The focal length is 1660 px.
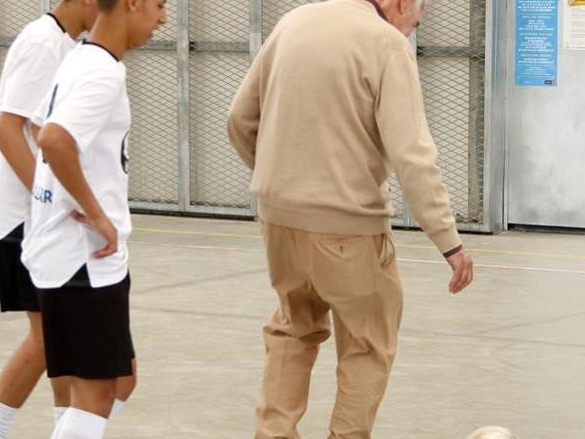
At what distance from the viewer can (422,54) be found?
13625 millimetres

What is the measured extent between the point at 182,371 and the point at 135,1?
11.1 feet

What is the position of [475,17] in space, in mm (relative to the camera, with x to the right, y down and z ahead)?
(1468, -1621, 13329)

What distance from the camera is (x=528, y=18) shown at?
13.1 meters

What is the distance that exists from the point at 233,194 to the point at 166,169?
0.72 metres

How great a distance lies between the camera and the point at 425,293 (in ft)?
33.9

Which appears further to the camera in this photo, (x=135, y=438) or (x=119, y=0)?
(x=135, y=438)

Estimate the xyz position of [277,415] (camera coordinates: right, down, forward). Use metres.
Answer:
(-0.05, 0.68, 5.78)

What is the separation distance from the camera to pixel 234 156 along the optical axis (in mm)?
14624

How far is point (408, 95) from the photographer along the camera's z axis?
5.50 meters

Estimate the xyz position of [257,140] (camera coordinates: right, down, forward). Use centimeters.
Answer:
(-12, -27, 580)

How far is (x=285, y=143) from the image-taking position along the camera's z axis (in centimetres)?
561

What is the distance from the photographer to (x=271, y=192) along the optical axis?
5653mm

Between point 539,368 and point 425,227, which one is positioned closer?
point 425,227

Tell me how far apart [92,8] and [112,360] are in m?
1.40

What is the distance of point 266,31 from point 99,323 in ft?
31.6

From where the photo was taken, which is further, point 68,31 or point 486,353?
point 486,353

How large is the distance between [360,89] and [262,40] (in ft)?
28.4

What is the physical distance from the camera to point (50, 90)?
5108 millimetres

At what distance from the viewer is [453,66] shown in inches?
531

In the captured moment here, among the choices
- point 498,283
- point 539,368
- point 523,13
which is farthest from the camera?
point 523,13

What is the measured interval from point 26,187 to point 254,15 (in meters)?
8.67

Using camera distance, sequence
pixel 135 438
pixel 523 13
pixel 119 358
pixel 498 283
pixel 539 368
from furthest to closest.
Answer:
1. pixel 523 13
2. pixel 498 283
3. pixel 539 368
4. pixel 135 438
5. pixel 119 358
